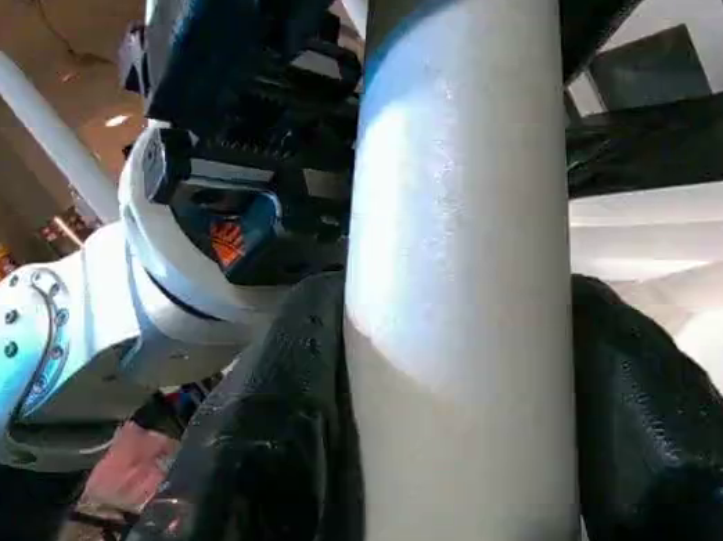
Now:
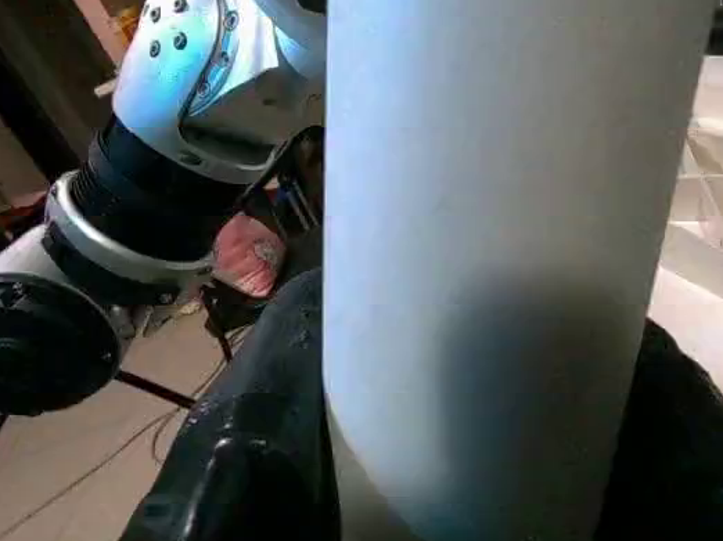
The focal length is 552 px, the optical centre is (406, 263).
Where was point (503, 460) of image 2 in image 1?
out of view
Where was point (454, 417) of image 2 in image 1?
out of view
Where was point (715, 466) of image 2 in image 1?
on the gripper
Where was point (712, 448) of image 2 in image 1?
on the gripper
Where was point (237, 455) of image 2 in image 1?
on the gripper
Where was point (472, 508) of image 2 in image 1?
out of view
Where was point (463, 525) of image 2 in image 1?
out of view
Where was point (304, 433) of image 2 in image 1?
on the gripper
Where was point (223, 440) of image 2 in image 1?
on the gripper
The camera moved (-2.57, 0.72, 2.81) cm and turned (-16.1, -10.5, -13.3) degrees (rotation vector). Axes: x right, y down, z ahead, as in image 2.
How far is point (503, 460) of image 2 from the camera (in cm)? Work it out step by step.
Match in image 1: out of view, so can't triangulate
Estimated depth ≈ 6.3 cm
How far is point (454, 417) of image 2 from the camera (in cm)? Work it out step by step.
Match in image 1: out of view, so can't triangulate
Estimated depth ≈ 6.1 cm
